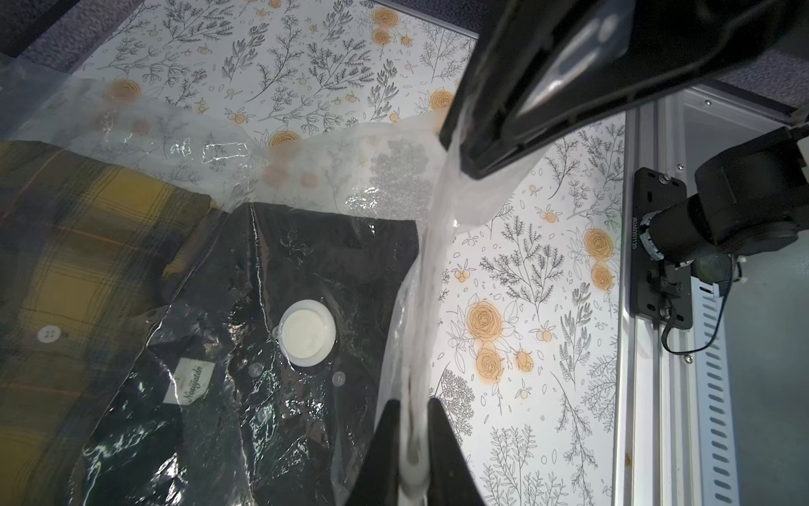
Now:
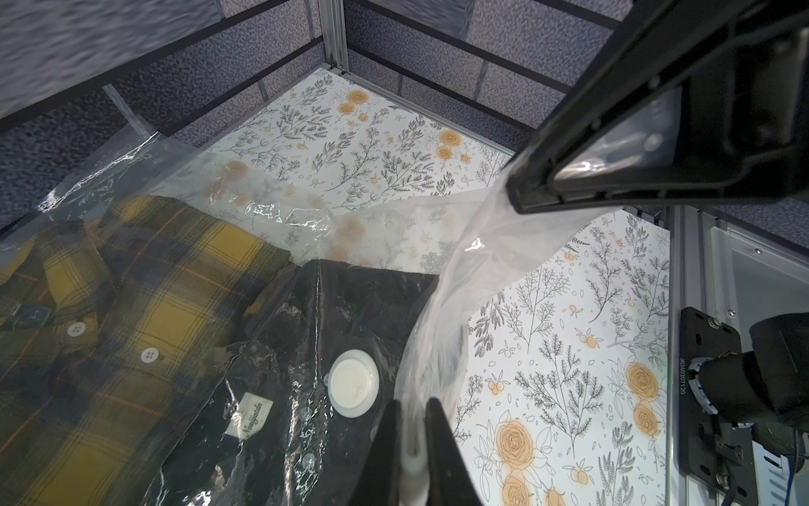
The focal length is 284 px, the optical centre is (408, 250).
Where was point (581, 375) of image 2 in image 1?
[543, 249]
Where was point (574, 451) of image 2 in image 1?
[538, 316]
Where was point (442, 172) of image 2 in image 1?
[381, 60]
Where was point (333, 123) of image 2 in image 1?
[237, 15]
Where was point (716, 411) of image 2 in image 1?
[662, 257]
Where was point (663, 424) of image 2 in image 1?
[616, 278]
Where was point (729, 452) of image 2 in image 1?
[671, 288]
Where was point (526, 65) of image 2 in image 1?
out of view
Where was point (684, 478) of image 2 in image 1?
[633, 318]
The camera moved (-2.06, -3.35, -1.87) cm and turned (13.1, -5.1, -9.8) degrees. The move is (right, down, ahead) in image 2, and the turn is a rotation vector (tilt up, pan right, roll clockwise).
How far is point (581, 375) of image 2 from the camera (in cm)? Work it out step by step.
In image 1: (543, 249)
Lens distortion: small, but non-square pixels can throw off triangulation
Depth by eye ≈ 33.3 cm
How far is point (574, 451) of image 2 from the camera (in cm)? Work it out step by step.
In image 1: (538, 316)
Lens distortion: small, but non-square pixels can throw off triangulation
Depth by eye ≈ 29.3 cm
